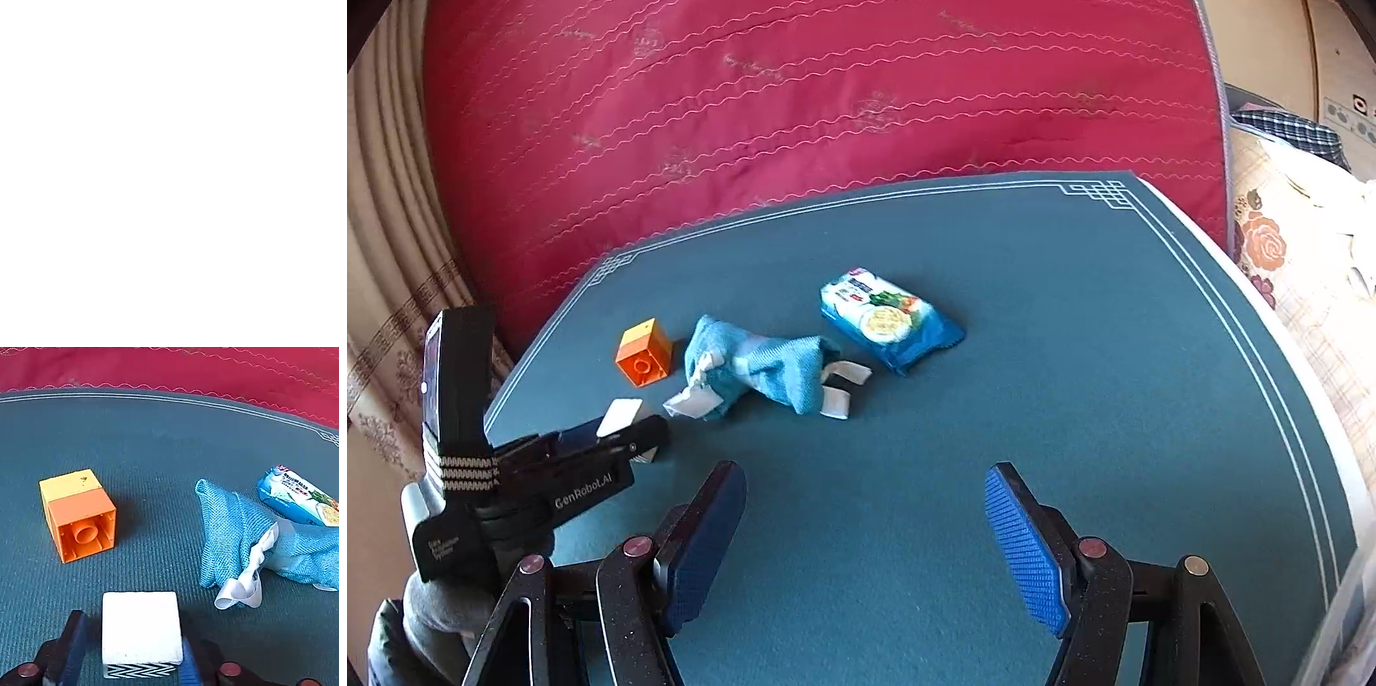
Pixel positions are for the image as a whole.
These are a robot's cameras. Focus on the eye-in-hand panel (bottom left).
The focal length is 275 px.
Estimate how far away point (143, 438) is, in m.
0.247
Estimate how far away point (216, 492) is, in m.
0.140
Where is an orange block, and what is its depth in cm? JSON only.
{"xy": [81, 515], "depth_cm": 13.3}
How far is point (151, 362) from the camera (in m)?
0.386
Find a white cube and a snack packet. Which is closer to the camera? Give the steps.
White cube: at (141, 626), depth ≈ 10.1 cm
Snack packet: at (303, 497), depth ≈ 18.1 cm
Depths: 10.1 < 18.1
Answer: white cube
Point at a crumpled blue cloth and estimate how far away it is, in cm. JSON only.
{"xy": [241, 537], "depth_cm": 12.7}
